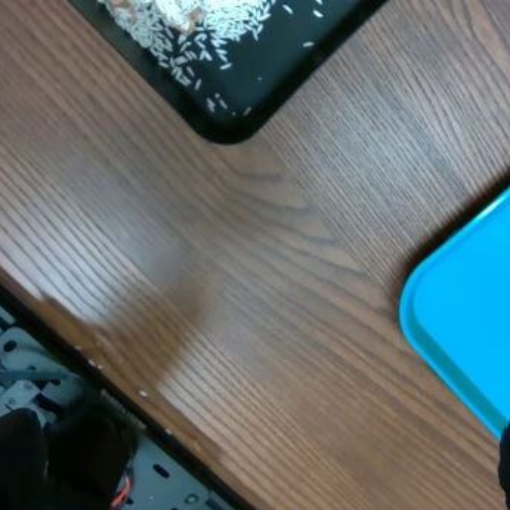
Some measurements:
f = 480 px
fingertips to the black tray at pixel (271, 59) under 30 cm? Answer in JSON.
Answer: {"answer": true}
